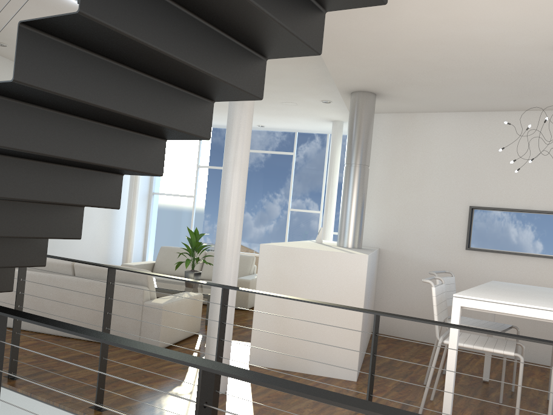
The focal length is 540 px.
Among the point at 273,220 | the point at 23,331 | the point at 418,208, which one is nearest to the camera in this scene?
the point at 23,331

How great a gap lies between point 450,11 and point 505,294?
155 cm

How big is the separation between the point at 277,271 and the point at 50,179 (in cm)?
184

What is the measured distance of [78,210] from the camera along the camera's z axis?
8.65 ft

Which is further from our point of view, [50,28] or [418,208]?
[418,208]

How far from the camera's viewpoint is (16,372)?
3.01 metres

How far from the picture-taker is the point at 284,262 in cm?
369

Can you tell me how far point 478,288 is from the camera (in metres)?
3.17

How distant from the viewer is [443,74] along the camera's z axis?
3.95 metres

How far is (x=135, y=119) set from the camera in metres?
1.94

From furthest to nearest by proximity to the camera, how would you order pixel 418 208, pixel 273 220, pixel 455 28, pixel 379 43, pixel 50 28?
pixel 273 220, pixel 418 208, pixel 379 43, pixel 455 28, pixel 50 28

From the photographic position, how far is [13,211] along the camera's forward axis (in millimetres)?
2338

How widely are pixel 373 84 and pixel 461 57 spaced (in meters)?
0.96

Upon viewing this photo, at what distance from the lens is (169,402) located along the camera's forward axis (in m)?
2.82

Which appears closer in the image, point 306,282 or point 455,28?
point 455,28

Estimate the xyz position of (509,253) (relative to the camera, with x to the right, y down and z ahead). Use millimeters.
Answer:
(2075, 410, 4762)

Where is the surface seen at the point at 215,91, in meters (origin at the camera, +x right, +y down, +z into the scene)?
(-0.24, -0.45, 2.11)

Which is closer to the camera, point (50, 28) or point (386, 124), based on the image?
point (50, 28)

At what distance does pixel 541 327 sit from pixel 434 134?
77.9 inches

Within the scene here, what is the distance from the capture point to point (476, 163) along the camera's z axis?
16.3ft

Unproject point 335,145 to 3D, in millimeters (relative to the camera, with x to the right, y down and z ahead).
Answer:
(779, -809, 7059)

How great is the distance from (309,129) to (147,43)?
6.43 meters

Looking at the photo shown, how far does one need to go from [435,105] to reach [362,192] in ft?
3.64
